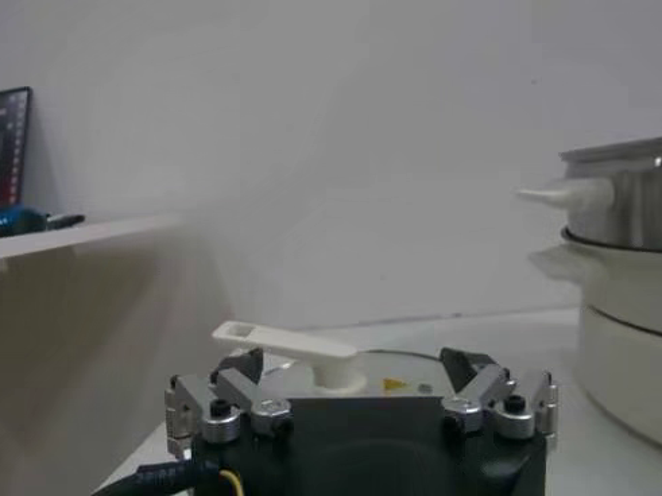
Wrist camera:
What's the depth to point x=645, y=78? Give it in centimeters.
About 58.3 cm
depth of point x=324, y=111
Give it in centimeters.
About 64.6 cm
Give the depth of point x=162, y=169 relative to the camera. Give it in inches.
About 27.2 in
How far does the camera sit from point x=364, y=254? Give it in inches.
About 26.6 in
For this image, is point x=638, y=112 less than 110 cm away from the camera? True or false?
True
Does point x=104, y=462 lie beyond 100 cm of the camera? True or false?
False
